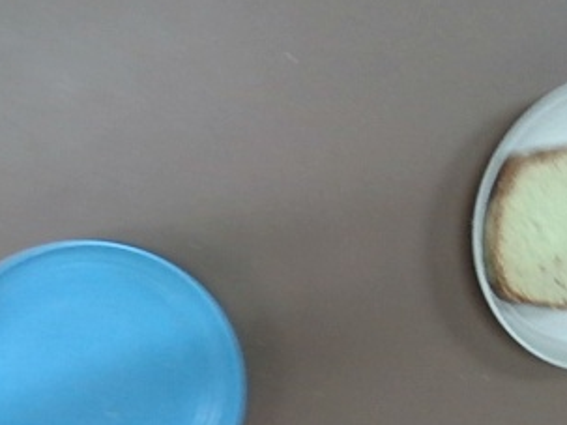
### Tell me the distance between the spot at (212,180) and the spot at (57,34). In cm, please. Answer in JSON.
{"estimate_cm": 13.2}

### Tell me the distance between the spot at (367,184) and the spot at (281,238). In cm, please. Answer in JSON.
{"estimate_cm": 6.8}

### Tell me the distance between the spot at (62,278) and the spot at (135,386). In cm, please. Answer in JSON.
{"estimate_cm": 8.7}

### How far does the camera sit from the spot at (367,184)? In cm, please. Answer in JSON.
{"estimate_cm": 50.1}

### Tell me the distance from the viewpoint to the spot at (135,386). In cm, please. Answer in JSON.
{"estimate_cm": 46.0}

